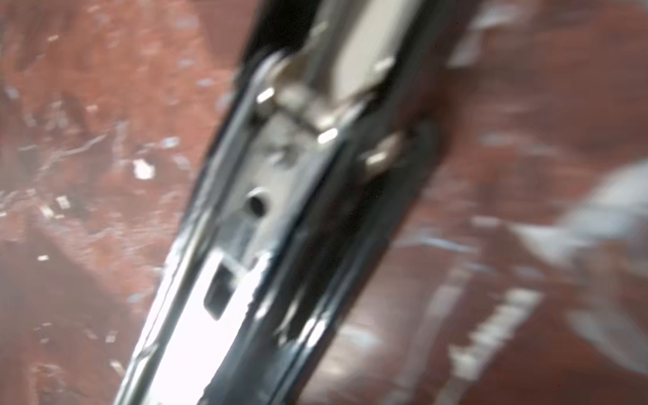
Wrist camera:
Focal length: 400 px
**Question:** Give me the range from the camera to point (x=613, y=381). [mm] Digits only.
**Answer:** 67

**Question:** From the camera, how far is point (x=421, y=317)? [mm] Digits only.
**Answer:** 79

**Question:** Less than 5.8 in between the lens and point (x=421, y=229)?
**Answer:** Yes.

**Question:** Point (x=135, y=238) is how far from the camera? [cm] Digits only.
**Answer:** 11.2

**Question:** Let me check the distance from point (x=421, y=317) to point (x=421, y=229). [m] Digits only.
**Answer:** 0.016

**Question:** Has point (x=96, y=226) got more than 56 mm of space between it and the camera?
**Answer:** Yes.

